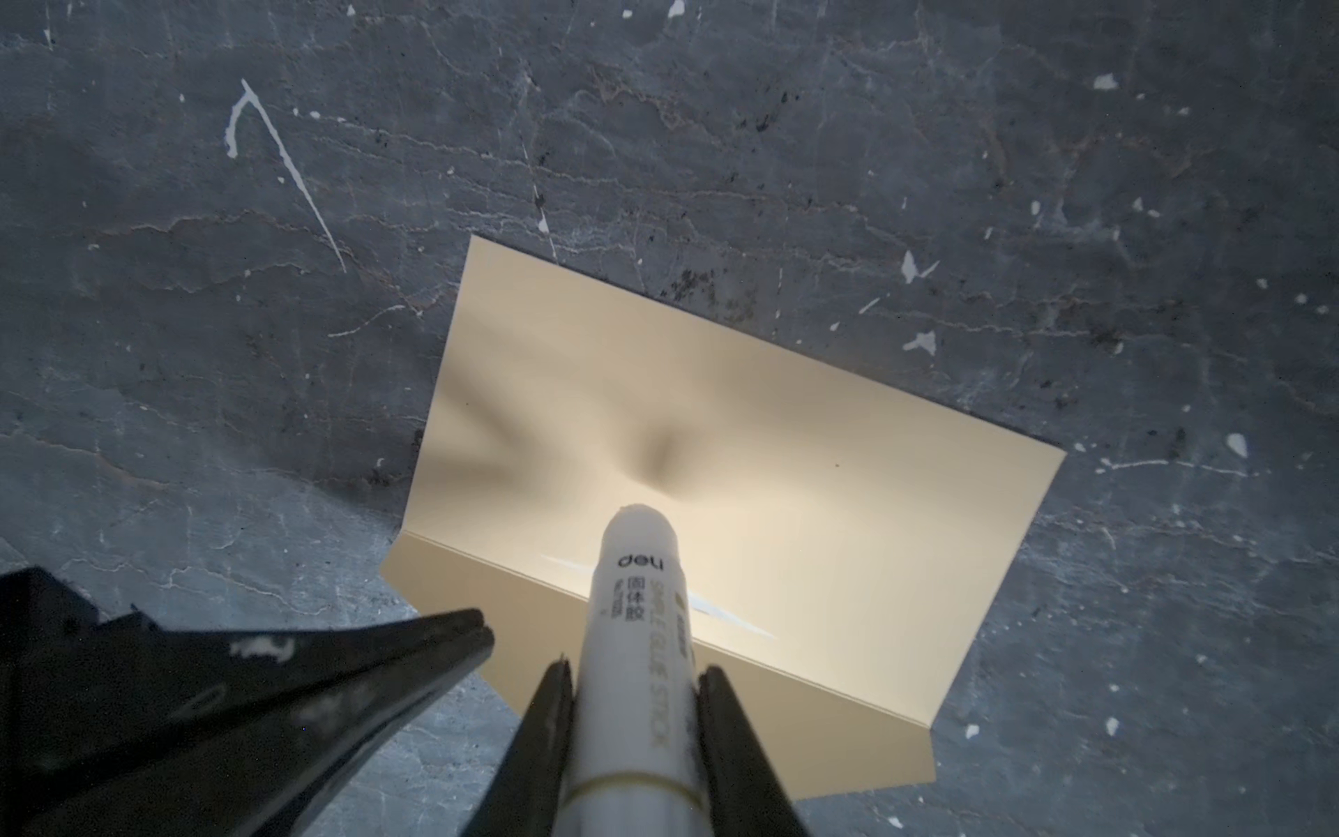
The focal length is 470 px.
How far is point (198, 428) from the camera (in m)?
0.188
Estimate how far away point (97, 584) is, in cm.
20.2
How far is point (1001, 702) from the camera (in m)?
0.179
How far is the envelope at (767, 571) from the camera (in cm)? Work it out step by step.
Actual size ~ 22.0 cm
Edges: (421, 447), (970, 644)
Size in the image = sqrt((970 - 421)**2 + (644 - 447)**2) = 583 px
Depth = focal length * actual size / size in the image = 470 * 22.0 / 583 = 17.7 cm
